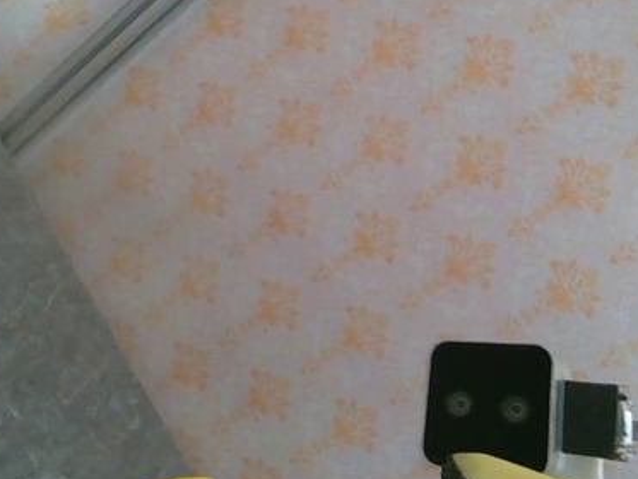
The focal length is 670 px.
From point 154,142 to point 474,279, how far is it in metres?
0.373

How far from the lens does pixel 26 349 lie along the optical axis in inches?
23.13

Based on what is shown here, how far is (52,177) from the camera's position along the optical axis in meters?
0.786

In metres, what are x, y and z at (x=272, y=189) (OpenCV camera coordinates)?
(-0.048, -0.052, 0.697)

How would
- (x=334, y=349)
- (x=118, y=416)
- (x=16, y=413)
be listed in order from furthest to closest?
(x=334, y=349) > (x=118, y=416) > (x=16, y=413)

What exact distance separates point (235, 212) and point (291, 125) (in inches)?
4.29

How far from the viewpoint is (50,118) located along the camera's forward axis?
2.503ft

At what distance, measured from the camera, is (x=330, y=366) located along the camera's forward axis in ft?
2.219

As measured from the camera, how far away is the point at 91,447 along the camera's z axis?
1.910 ft

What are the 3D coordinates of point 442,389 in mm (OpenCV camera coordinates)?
(40, 49, 220)

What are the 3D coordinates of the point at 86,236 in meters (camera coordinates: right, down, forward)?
(-0.266, -0.003, 0.771)

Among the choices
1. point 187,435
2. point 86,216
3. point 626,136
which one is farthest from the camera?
point 86,216

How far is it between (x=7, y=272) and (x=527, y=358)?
21.53 inches

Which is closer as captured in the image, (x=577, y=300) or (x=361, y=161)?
(x=577, y=300)

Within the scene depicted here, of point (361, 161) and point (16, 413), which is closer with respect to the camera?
point (16, 413)

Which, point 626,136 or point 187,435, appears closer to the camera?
point 626,136

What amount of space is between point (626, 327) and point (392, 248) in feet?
0.727

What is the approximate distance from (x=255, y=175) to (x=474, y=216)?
0.228m

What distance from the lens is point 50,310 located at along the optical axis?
0.644 metres

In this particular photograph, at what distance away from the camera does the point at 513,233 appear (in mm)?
619

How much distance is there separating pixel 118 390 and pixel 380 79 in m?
0.398

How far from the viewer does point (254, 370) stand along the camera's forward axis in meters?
0.703

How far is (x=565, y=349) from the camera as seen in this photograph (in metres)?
0.605
